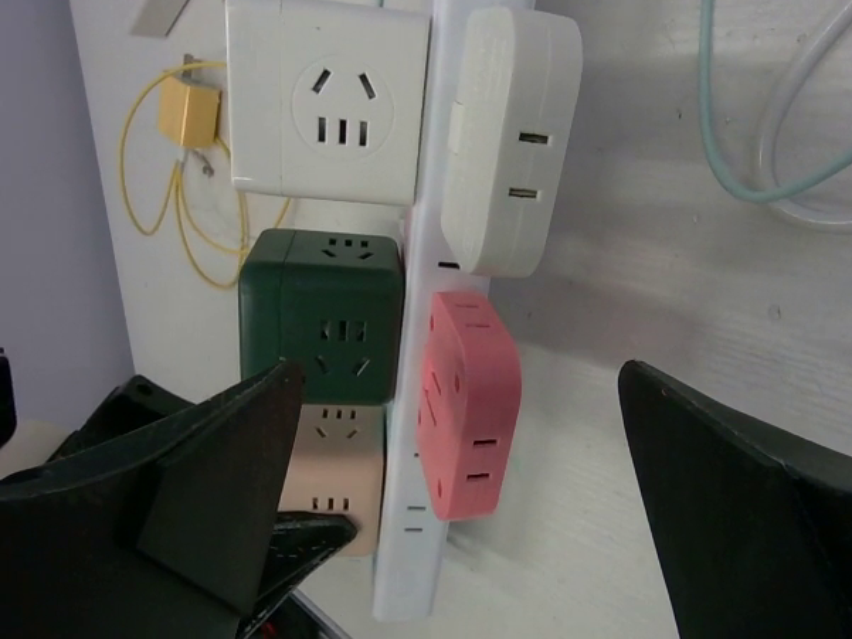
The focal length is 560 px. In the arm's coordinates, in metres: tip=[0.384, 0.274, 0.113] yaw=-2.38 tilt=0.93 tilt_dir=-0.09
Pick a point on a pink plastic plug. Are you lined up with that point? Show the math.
Pink plastic plug: pixel (471, 363)
Going straight down, the gripper lands at: (470, 370)
Gap right in the picture ≈ 0.000 m
Gap up in the picture ≈ 0.003 m
Picture right, in the arm's axes = (cos(yaw), sin(yaw)) = (cos(-2.38), sin(-2.38)) = (-0.724, -0.690)
Picture up, in the arm's axes = (-sin(yaw), cos(yaw)) = (0.690, -0.724)
Move = gap right × picture right + gap up × picture up = 0.000 × (-0.724, -0.690) + 0.003 × (0.690, -0.724) = (0.002, -0.002) m
New position = tip + move = (0.384, 0.274) + (0.002, -0.002) = (0.386, 0.272) m
Length of the move = √(0.002² + (-0.002)²) = 0.003 m
Lined up (within 0.02 m)? 0.003 < 0.02, so yes
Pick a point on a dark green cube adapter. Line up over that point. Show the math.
Dark green cube adapter: pixel (319, 292)
Going straight down, the gripper lands at: (470, 370)
Gap right in the picture ≈ -0.067 m
Gap up in the picture ≈ 0.014 m
Picture right, in the arm's axes = (cos(yaw), sin(yaw)) = (cos(-2.38), sin(-2.38)) = (-0.724, -0.690)
Picture up, in the arm's axes = (-sin(yaw), cos(yaw)) = (0.690, -0.724)
Move = gap right × picture right + gap up × picture up = -0.067 × (-0.724, -0.690) + 0.014 × (0.690, -0.724) = (0.058, 0.036) m
New position = tip + move = (0.384, 0.274) + (0.058, 0.036) = (0.442, 0.310) m
Length of the move = √(0.058² + 0.036²) = 0.068 m
Already lined up (within 0.02 m)? 0.068 ≥ 0.02, so no
